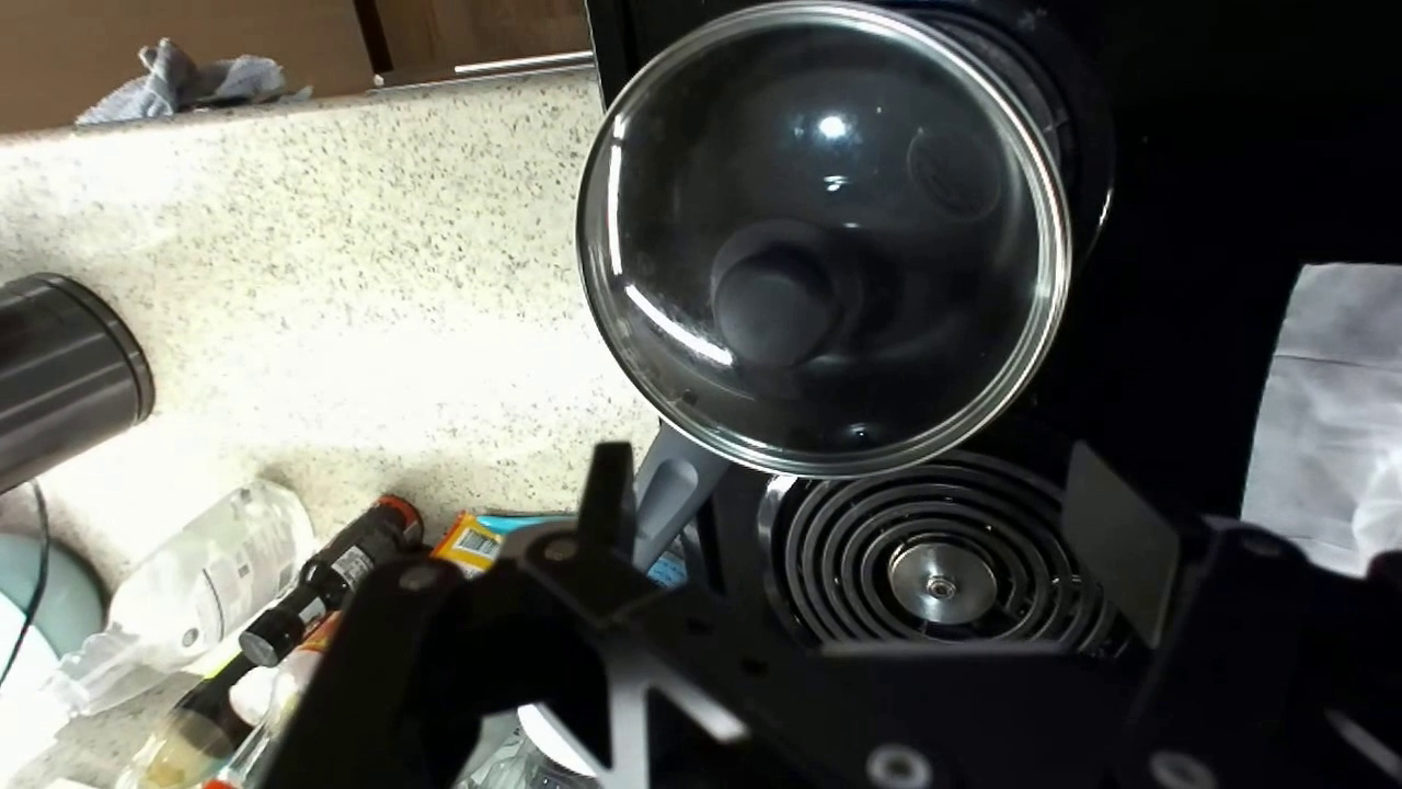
Say how far the grey handle near (x=679, y=475) is from the round black knob near (x=776, y=299). Answer in a sentence. Answer: Measured in 3D, the distance from the grey handle near (x=679, y=475) to the round black knob near (x=776, y=299) is 0.153 m.
What's the round black knob near (x=776, y=299)'s width? Answer in a sentence. Answer: Edge to edge, the round black knob near (x=776, y=299) spans 0.043 m.
Is the round black knob near (x=776, y=299) or the grey handle near (x=679, y=475) the nearer one? Answer in a sentence. Answer: In the depth comparison of the round black knob near (x=776, y=299) and the grey handle near (x=679, y=475), the closer one is the round black knob.
